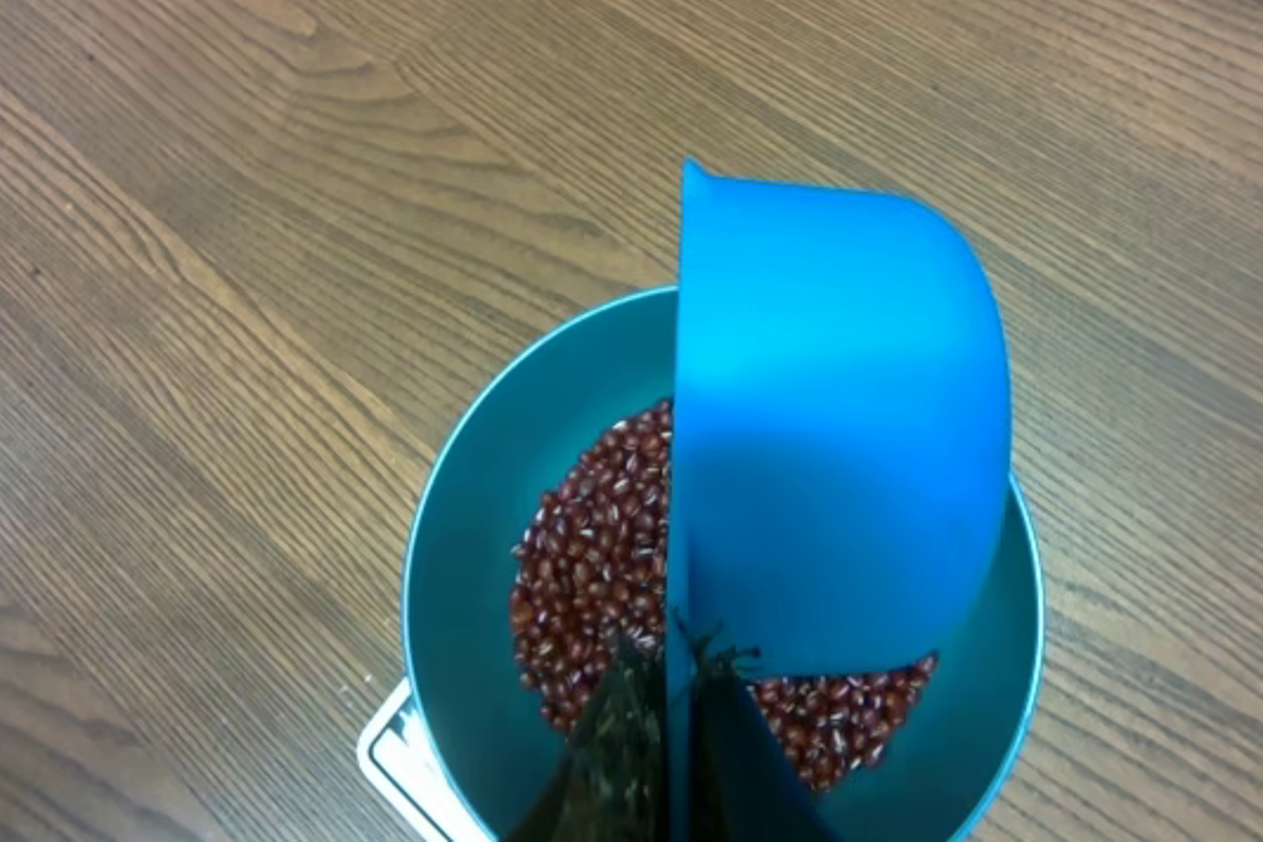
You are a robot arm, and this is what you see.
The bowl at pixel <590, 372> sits two hundred forty-two millimetres from the camera.
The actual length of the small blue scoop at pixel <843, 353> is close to seventy millimetres.
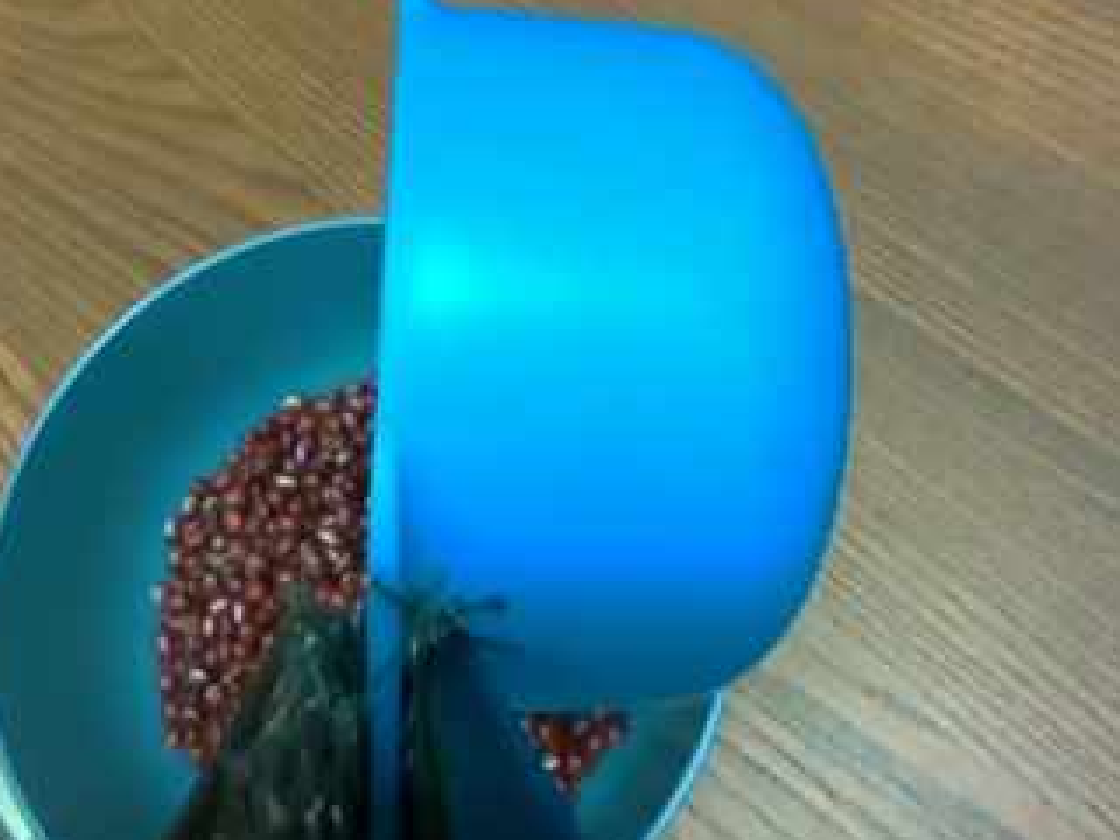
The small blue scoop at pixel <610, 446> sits one hundred millimetres from the camera.
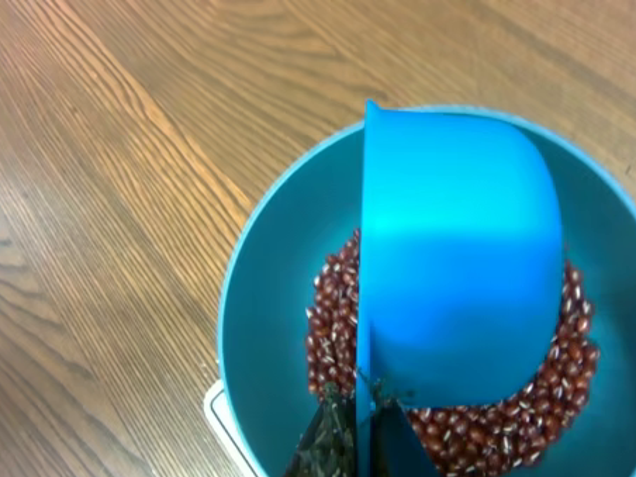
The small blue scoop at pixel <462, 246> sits ninety-seven millimetres from the camera.
